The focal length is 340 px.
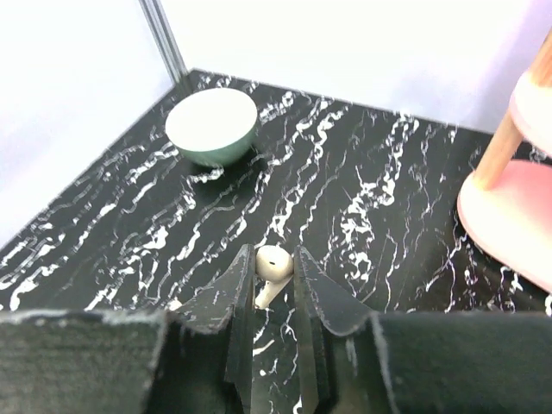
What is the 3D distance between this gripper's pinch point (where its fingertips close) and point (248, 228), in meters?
0.370

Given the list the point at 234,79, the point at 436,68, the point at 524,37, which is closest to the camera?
the point at 524,37

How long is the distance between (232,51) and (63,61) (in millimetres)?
312

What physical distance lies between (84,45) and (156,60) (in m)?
0.171

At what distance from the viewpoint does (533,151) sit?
0.537m

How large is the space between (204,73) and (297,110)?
0.268 meters

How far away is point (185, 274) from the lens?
1.580 ft

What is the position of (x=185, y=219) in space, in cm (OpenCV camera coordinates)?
(-14.9, 1.4, 54.0)

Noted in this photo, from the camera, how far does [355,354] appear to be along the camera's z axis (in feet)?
0.143

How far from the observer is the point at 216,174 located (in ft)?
1.933

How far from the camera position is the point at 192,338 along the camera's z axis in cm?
4.3

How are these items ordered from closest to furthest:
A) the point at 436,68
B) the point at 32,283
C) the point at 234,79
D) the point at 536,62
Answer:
the point at 536,62, the point at 32,283, the point at 436,68, the point at 234,79

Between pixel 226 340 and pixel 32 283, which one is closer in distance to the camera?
pixel 226 340

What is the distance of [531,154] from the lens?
53.2 cm

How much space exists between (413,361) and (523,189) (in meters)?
0.549

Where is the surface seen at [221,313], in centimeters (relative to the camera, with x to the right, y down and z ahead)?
(-1.3, 2.4, 7.7)

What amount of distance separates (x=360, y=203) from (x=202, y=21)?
1.608ft

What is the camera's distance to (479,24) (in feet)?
1.519

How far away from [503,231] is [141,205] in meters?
0.539

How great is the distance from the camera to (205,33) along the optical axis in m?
0.696

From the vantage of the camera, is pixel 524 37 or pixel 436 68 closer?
pixel 524 37

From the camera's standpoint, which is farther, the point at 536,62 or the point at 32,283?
the point at 32,283

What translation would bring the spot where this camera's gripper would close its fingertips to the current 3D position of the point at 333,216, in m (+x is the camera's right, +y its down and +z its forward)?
(0.083, -0.010, 0.362)

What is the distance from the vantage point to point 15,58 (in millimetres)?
515

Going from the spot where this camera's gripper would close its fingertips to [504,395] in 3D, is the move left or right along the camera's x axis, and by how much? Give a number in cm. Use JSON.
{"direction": "right", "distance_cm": 2.1}

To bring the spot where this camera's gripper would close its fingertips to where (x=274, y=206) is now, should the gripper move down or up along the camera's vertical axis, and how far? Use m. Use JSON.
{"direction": "up", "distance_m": 0.026}

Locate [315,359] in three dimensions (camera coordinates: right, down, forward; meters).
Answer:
(0.007, 0.028, 0.063)
